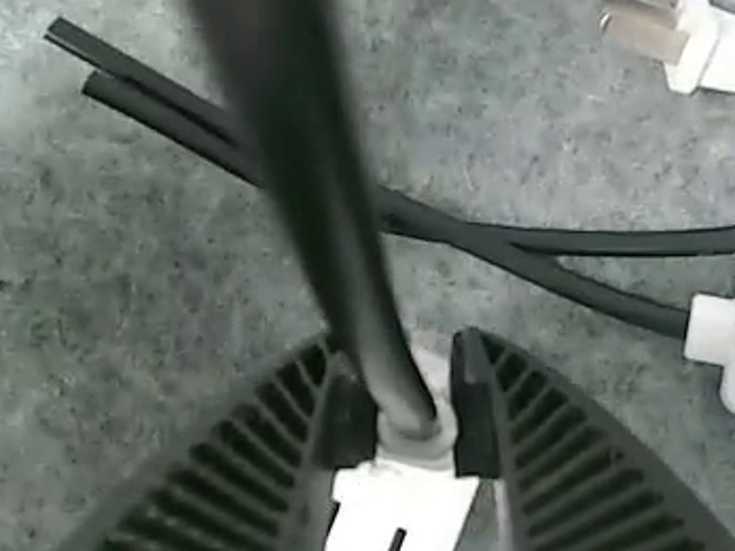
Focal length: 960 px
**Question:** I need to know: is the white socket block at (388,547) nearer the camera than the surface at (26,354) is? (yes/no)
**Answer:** Yes

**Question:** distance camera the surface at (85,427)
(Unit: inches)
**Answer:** About 7.9 inches

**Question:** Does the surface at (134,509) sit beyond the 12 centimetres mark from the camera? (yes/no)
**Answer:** No

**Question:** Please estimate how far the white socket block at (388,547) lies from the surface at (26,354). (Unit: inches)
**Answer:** About 3.4 inches

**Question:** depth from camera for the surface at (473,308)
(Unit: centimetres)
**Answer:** About 18.7 centimetres

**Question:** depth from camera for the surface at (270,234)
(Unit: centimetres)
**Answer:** About 19.8 centimetres

